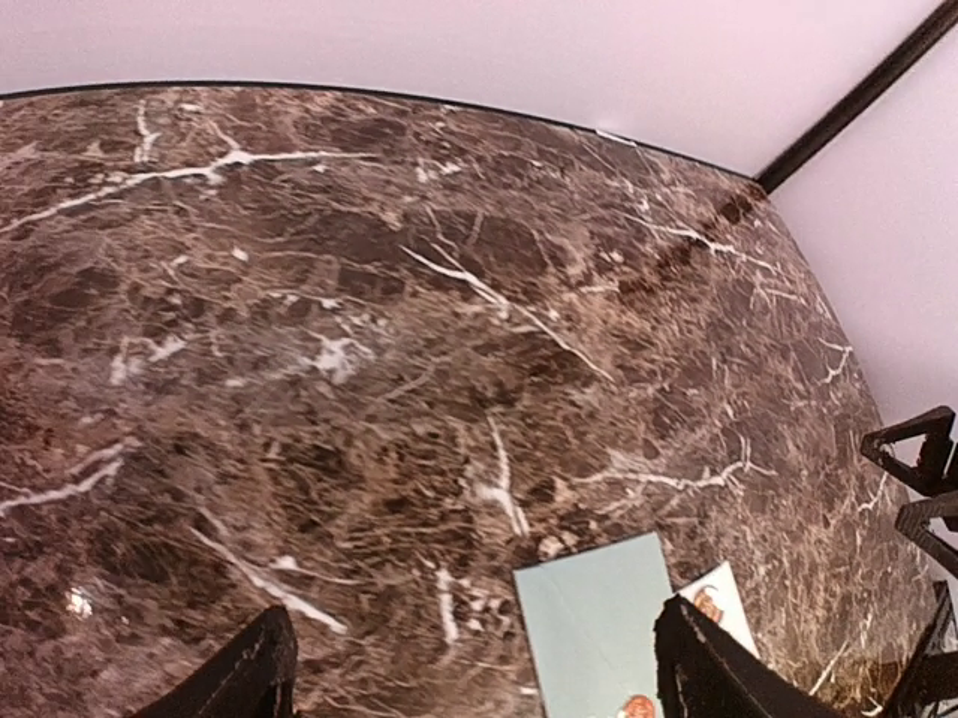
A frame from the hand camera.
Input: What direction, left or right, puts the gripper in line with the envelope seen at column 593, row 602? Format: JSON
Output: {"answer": "right"}
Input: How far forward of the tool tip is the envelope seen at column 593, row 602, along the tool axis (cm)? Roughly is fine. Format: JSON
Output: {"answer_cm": 13}
